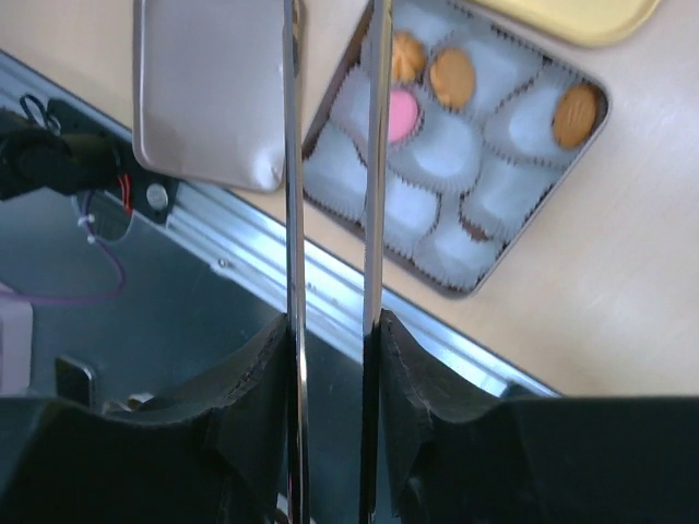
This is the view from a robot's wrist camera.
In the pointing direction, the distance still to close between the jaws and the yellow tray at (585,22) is 24.5cm.
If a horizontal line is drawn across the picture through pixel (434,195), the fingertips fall below it.
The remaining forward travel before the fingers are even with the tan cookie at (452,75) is 23.7cm.
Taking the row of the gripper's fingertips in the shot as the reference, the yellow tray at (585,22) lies above it.
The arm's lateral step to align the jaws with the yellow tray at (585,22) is 17.3cm to the right.
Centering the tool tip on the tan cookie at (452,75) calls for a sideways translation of 8.3cm to the right.
